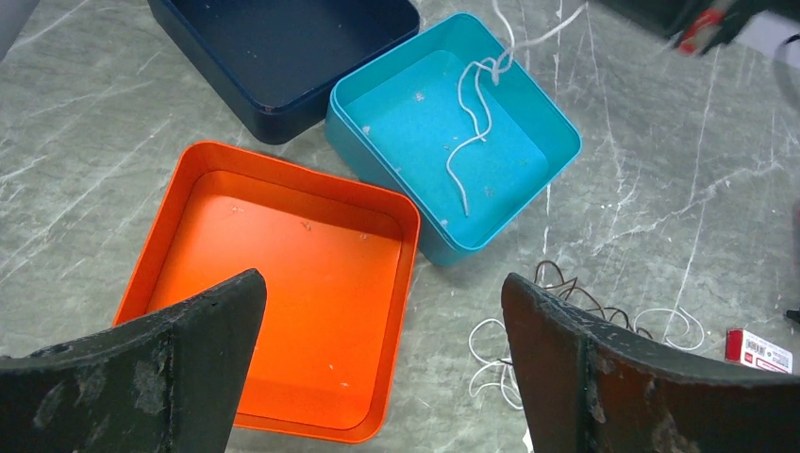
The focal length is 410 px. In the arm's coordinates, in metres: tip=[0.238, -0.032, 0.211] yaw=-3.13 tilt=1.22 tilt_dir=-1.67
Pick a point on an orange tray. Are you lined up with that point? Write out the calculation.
Orange tray: pixel (257, 212)
Going straight down, the gripper lands at: (320, 322)
Error right in the image ≈ -0.059 m
Error up in the image ≈ 0.090 m
Image right, in the arm's axes = (cos(yaw), sin(yaw)) = (cos(-3.13), sin(-3.13)) = (-1.000, -0.012)
Image up, in the arm's axes = (-sin(yaw), cos(yaw)) = (0.012, -1.000)
Move = error right · image right + error up · image up = -0.059 · (-1.000, -0.012) + 0.090 · (0.012, -1.000) = (0.060, -0.089) m
Target = tip + move = (0.238, -0.032) + (0.060, -0.089) = (0.298, -0.121) m
Length of the move = √(0.060² + (-0.089)²) = 0.107 m
Lined up (within 0.02 m)? 0.107 ≥ 0.02, so no
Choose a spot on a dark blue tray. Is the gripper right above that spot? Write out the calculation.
Dark blue tray: pixel (274, 49)
Going straight down, the gripper lands at: (320, 322)
Error right in the image ≈ -0.062 m
Error up in the image ≈ 0.256 m
Image right, in the arm's axes = (cos(yaw), sin(yaw)) = (cos(-3.13), sin(-3.13)) = (-1.000, -0.012)
Image up, in the arm's axes = (-sin(yaw), cos(yaw)) = (0.012, -1.000)
Move = error right · image right + error up · image up = -0.062 · (-1.000, -0.012) + 0.256 · (0.012, -1.000) = (0.065, -0.255) m
Target = tip + move = (0.238, -0.032) + (0.065, -0.255) = (0.303, -0.287) m
Length of the move = √(0.065² + (-0.255)²) = 0.263 m
Lined up (within 0.02 m)? 0.263 ≥ 0.02, so no
